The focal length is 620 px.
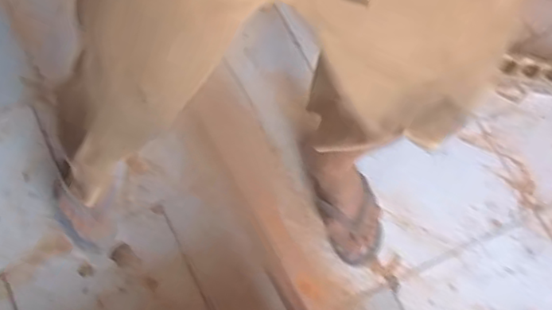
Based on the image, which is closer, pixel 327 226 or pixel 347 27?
pixel 347 27

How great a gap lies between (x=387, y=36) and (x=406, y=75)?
61mm

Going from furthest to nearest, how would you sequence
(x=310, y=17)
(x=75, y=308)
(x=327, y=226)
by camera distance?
(x=327, y=226), (x=75, y=308), (x=310, y=17)

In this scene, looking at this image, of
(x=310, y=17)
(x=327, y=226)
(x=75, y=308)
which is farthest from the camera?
(x=327, y=226)

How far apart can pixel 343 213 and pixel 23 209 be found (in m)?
0.60

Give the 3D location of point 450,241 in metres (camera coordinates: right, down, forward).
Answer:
(0.318, 0.162, 1.180)

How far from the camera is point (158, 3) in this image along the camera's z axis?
483mm

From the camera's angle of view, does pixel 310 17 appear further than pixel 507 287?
No

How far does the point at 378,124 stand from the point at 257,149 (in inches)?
20.95

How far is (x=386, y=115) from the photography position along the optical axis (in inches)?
27.98

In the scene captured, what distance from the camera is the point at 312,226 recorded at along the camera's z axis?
1164 mm

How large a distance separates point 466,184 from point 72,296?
771 mm

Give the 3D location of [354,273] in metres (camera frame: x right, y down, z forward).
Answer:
(0.140, 0.217, 1.138)

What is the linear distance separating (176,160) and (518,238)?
0.66 m

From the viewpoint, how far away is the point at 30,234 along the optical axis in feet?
3.62

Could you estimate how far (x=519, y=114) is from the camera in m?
1.31

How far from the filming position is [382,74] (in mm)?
633

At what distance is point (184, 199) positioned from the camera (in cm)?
117.6

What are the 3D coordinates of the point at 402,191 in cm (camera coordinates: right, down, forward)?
(24.3, 7.3, 124.6)

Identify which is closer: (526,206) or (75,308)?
(75,308)

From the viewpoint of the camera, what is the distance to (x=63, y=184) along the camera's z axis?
97.3cm

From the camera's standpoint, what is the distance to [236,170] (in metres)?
1.22
